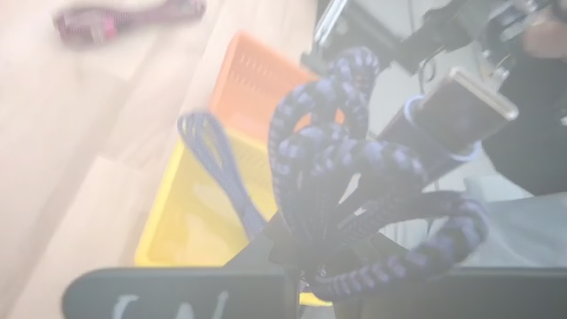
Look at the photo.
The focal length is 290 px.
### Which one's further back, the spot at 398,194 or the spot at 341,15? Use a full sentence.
Of the spot at 398,194 and the spot at 341,15, the camera is farther from the spot at 341,15.

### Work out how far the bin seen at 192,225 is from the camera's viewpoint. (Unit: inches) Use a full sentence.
In this image, the depth of the bin seen at 192,225 is roughly 10.0 in.

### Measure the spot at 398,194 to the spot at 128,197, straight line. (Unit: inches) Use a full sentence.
The distance separating the spot at 398,194 and the spot at 128,197 is roughly 9.2 in.

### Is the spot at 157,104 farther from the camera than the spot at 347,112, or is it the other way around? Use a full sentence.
Measured from the camera, the farther of the spot at 157,104 and the spot at 347,112 is the spot at 157,104.

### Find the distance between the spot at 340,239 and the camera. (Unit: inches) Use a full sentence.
The z-distance from the camera to the spot at 340,239 is 2.9 in.

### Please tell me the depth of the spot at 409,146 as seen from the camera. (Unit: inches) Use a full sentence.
Along the camera's viewing axis, the spot at 409,146 is 2.7 in out.

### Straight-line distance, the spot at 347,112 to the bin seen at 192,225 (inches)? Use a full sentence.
In the real scene, the spot at 347,112 and the bin seen at 192,225 are separated by 8.7 in, point to point.

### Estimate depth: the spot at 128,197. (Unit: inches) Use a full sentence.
From where the picture was taken, the spot at 128,197 is about 9.2 in away.

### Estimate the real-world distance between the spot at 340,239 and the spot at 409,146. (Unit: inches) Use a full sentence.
distance from the spot at 340,239 to the spot at 409,146 is roughly 1.2 in

